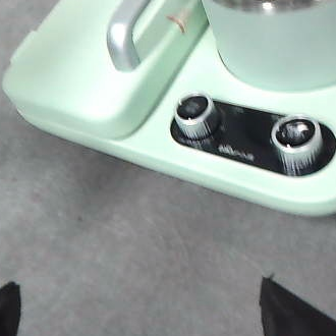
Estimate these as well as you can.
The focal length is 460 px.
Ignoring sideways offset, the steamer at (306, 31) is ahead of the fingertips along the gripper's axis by 8.8 inches.
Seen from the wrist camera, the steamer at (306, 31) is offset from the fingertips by 4.4 inches to the right.
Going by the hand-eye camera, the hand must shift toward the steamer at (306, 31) up.
